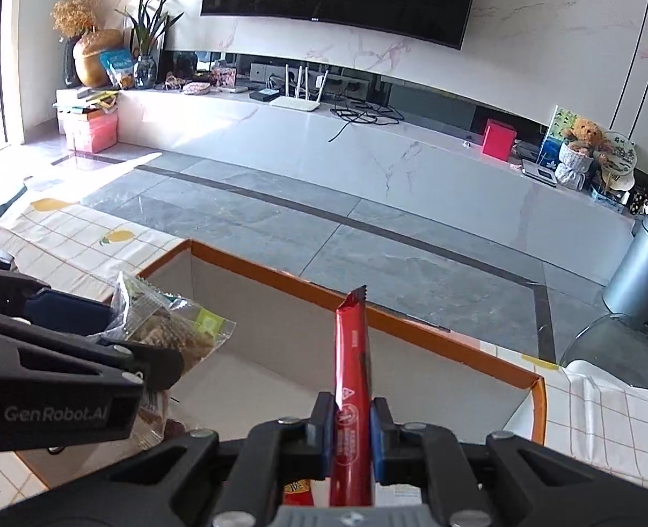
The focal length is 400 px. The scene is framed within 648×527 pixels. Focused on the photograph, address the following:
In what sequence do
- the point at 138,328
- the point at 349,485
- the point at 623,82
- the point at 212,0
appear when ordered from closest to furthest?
the point at 349,485
the point at 138,328
the point at 623,82
the point at 212,0

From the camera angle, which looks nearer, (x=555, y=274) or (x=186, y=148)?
(x=555, y=274)

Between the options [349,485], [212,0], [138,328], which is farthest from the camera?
[212,0]

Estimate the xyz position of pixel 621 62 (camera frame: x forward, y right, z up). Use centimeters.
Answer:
(112.7, 114.9, 85.8)

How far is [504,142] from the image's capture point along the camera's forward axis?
4.698 ft

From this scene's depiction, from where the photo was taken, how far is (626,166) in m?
1.26

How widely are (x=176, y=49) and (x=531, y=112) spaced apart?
175.8 centimetres

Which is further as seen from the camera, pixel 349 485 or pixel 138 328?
pixel 138 328

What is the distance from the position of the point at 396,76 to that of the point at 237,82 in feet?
2.58

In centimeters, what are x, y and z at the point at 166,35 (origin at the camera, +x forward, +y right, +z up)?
(179.3, -86.1, 124.1)

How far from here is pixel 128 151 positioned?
1.84 metres

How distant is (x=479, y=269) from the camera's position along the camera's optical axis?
4.331ft

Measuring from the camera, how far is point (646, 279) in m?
1.09

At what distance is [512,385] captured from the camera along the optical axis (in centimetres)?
24.6

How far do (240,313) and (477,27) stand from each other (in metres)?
1.56

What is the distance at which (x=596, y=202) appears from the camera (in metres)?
1.30

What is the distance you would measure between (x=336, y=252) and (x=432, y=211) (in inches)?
19.46

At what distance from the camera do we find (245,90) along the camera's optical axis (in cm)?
176.3

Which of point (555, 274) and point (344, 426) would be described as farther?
point (555, 274)

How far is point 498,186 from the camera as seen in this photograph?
54.89 inches

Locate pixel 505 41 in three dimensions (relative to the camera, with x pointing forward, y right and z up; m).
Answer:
(1.307, 0.691, 0.910)

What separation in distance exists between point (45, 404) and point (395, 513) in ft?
0.30

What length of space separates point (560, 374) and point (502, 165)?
119.7 centimetres
